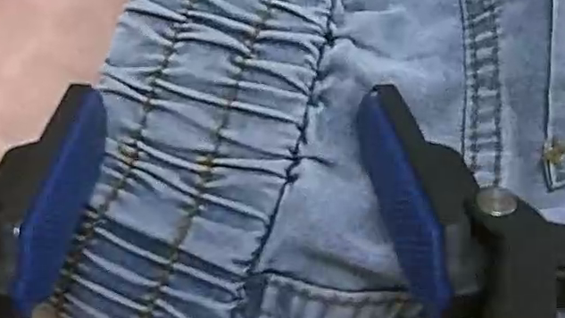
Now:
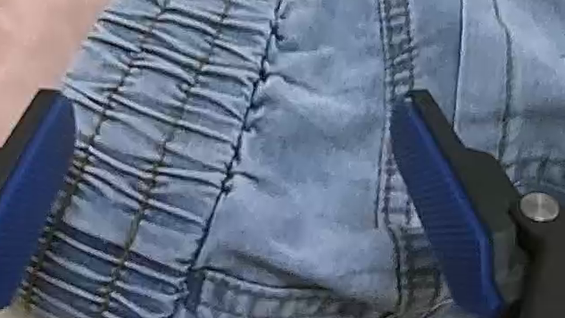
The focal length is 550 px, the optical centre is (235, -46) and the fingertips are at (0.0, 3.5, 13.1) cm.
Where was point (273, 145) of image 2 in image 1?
[343, 120]
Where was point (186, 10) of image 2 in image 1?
out of view
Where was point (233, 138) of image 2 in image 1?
[297, 117]
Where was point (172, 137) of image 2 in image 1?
[227, 122]
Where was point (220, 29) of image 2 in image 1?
out of view
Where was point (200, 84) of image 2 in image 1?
[256, 54]
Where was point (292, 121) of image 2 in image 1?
[365, 92]
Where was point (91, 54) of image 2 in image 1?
[130, 32]
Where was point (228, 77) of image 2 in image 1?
[289, 43]
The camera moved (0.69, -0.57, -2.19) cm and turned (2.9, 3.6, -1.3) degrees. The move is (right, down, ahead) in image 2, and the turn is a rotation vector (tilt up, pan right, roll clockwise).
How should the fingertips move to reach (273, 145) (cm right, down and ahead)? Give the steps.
In image 1: (343, 120)
Lens distortion: too large to triangulate
Depth ≈ 14.2 cm
Right of the camera ≈ 1.0 cm
Down from the camera ≈ 5.2 cm
Offset = (right, down, depth) − fingertips = (1.0, 5.2, 14.2) − (0.0, 3.5, 13.1) = (1.0, 1.7, 1.1) cm
Between the fingers? no
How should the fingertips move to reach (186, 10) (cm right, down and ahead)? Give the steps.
In image 1: out of view, so can't triangulate
Depth ≈ 16.9 cm
Right of the camera = (x − centre x) × depth / focal length = (186 − 235) × 16.9 / 550 = -1.5 cm
Down from the camera = (y − centre y) × depth / focal length = (10 − (-46)) × 16.9 / 550 = 1.7 cm
Offset = (right, down, depth) − fingertips = (-1.5, 1.7, 16.9) − (0.0, 3.5, 13.1) = (-1.5, -1.8, 3.8) cm
Between the fingers? no
